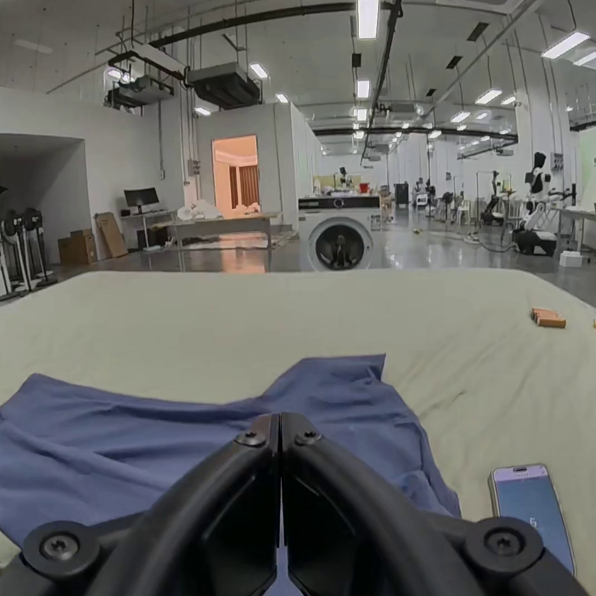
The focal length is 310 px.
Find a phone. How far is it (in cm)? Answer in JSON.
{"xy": [523, 493], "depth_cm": 21.1}
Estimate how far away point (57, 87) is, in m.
6.124
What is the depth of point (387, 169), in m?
7.977
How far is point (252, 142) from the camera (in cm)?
706.4
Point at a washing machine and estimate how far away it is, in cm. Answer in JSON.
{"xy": [335, 224], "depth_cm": 219.5}
